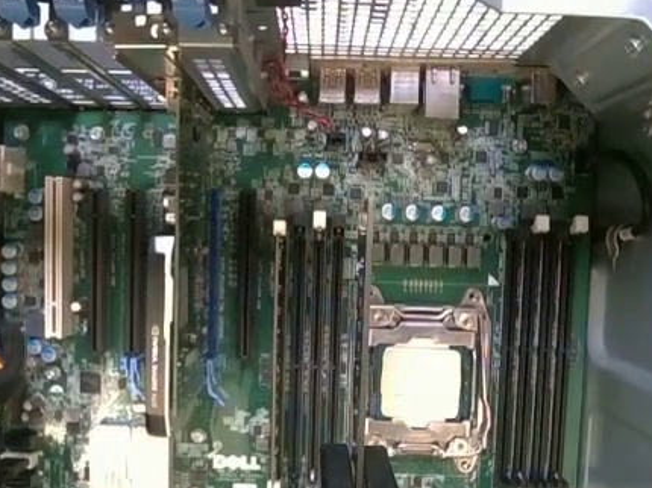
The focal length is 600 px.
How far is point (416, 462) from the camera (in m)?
0.331
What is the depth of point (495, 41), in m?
0.257
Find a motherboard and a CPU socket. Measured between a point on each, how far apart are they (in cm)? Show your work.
Motherboard: pixel (240, 291), depth ≈ 32.2 cm
CPU socket: pixel (428, 349), depth ≈ 32.2 cm
Offset across the image ≈ 10.6 cm
Depth offset = 32.2 - 32.2 = 0.0 cm
Straight-line distance = √(offset across the image² + depth offset²) = √(10.6² + 0.0²) = 10.6 cm
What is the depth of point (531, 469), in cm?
32.9
